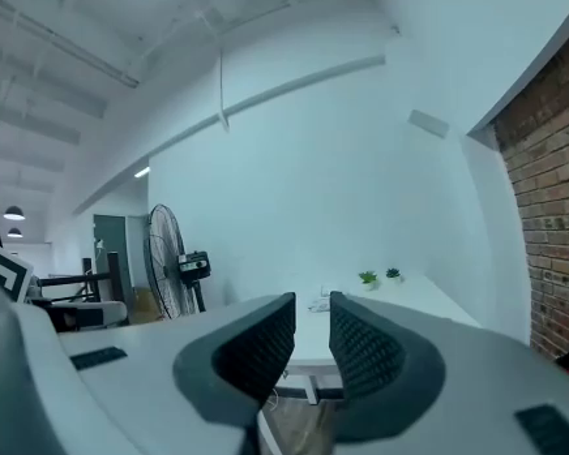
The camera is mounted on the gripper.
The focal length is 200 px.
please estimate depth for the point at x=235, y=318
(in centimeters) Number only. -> 8.9
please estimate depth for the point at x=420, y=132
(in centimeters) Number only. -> 84.8
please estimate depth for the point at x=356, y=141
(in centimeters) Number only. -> 99.6
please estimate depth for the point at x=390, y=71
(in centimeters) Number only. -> 89.0
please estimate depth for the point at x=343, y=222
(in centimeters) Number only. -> 103.2
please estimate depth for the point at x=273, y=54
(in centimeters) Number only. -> 114.8
